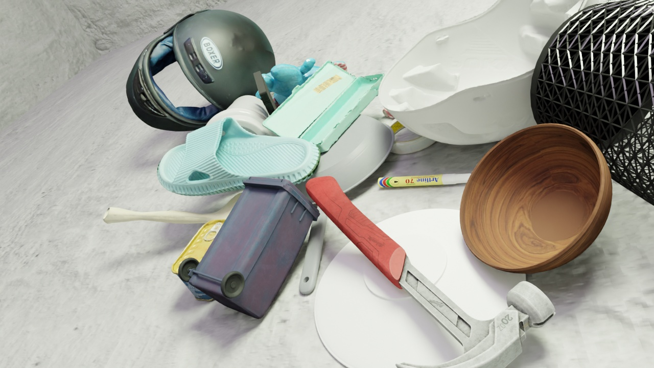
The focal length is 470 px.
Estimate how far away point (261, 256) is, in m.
0.53
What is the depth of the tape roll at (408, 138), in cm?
73.1
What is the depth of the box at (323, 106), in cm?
77.7
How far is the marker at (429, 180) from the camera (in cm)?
62.6
